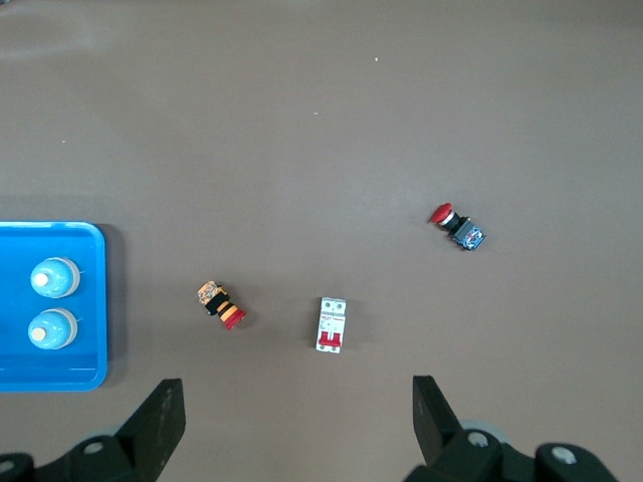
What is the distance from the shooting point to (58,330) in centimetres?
58.7

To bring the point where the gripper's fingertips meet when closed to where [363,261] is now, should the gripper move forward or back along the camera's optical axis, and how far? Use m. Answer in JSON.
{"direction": "forward", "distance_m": 0.450}

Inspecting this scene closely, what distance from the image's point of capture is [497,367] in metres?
0.62

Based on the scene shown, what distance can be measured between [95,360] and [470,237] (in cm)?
62.2

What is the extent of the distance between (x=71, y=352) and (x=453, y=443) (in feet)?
2.26

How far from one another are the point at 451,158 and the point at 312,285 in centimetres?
29.6

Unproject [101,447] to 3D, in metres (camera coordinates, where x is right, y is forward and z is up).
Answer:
(-0.060, 0.103, -0.055)

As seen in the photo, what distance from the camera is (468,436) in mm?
106

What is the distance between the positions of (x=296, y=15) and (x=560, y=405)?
0.75 m

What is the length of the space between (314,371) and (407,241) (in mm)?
253

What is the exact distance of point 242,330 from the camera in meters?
0.62

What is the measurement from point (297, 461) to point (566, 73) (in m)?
0.75

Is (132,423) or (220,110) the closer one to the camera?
(132,423)

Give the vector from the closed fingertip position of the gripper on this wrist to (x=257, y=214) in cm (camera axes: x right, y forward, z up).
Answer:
(-9.3, 45.0, 10.4)

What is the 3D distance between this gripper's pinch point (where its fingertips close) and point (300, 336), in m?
0.46

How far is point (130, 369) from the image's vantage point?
622 millimetres

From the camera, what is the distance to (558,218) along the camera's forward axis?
60.9cm

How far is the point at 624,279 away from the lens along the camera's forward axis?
0.61 m

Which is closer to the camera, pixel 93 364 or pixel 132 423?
pixel 132 423

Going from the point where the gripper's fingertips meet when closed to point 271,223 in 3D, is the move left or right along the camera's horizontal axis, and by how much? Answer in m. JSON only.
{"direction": "left", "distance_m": 0.071}

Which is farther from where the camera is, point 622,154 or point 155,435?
point 622,154

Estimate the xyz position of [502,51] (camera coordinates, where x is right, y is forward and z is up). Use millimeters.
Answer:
(280, 604, 299)

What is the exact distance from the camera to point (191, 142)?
0.61m

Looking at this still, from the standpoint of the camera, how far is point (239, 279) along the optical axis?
0.62 meters

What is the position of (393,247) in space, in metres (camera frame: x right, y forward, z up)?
(0.109, 0.613, -0.008)
